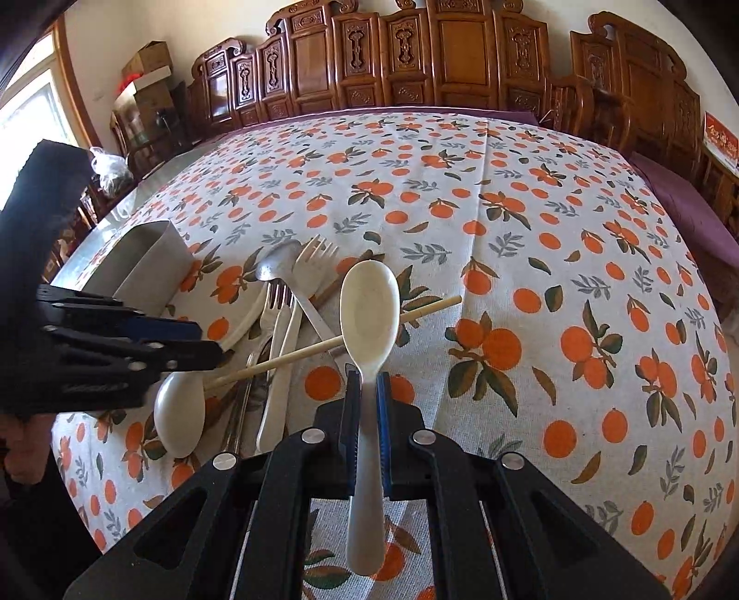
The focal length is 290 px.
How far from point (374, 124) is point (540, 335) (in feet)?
1.614

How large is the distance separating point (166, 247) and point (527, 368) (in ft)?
1.015

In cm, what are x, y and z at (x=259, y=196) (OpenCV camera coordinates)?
(-14.1, -14.9, 32.8)

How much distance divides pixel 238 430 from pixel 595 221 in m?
0.359

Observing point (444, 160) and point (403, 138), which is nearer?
point (444, 160)

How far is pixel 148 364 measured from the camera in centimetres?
10.0

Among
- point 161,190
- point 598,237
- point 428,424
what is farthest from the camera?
point 161,190

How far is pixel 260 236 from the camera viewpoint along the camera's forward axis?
0.267 m

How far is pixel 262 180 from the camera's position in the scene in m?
0.366

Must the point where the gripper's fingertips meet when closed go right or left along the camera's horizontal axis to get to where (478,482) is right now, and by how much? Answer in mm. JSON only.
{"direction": "right", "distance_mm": 29}

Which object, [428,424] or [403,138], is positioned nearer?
[428,424]

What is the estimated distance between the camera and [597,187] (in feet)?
0.833

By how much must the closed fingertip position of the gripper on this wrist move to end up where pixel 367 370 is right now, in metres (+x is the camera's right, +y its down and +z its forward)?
(-0.002, -0.008, 0.005)

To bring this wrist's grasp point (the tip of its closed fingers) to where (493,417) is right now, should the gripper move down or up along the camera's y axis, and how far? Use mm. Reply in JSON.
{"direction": "down", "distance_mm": 19}

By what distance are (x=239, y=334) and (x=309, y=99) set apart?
4.630 ft

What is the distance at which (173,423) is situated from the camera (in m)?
0.130

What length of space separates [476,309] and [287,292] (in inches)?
5.07

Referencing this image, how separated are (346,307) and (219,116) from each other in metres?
1.952

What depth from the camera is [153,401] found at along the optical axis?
16.6cm

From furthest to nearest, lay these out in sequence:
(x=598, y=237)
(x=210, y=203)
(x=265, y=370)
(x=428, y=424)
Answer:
(x=210, y=203) > (x=598, y=237) > (x=265, y=370) > (x=428, y=424)

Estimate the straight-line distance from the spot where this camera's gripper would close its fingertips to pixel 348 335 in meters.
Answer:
0.031

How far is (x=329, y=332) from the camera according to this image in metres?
0.174

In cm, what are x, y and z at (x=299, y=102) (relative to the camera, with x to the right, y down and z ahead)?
(-34.9, -105.8, 112.0)

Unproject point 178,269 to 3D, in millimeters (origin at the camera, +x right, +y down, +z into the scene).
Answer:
(-191, -43, 239)

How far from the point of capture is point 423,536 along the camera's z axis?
0.101m

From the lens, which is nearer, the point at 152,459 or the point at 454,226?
the point at 152,459

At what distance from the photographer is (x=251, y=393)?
0.532 feet
